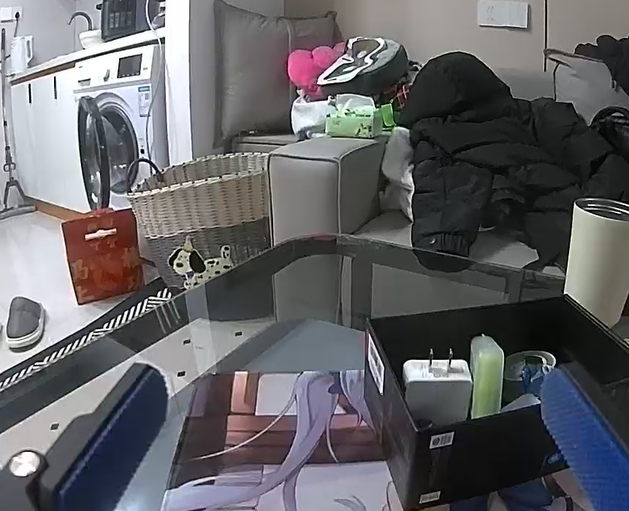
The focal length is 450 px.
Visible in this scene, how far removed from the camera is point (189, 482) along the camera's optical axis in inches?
10.17

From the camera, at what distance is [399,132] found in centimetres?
108.2

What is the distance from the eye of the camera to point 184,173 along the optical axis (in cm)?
138.6

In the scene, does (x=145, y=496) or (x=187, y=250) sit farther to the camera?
(x=187, y=250)

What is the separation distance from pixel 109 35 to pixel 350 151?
134.7 centimetres

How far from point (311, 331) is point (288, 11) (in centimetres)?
160.2

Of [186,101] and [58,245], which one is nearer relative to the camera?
[186,101]

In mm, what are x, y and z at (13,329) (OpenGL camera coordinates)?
(-905, -228, -1111)

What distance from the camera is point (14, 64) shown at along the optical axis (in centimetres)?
220.4

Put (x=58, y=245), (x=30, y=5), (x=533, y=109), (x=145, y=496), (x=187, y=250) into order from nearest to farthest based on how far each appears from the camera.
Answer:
1. (x=145, y=496)
2. (x=533, y=109)
3. (x=187, y=250)
4. (x=58, y=245)
5. (x=30, y=5)

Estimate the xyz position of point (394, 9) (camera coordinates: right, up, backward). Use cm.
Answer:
(27.2, 88.4, -141.9)

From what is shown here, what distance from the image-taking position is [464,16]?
1295 millimetres

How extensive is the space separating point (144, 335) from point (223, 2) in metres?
1.310

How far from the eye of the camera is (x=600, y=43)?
933 mm

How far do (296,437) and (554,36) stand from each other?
4.650 feet

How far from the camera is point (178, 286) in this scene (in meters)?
1.254

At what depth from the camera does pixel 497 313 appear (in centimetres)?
32.3

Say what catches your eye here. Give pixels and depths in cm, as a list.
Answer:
- black open box (475, 452): 22.1 cm
- wicker basket (204, 208): 115.2 cm
- pale green case (489, 376): 25.3 cm
- white plug charger (435, 386): 27.0 cm
- cream tumbler (605, 259): 36.4 cm
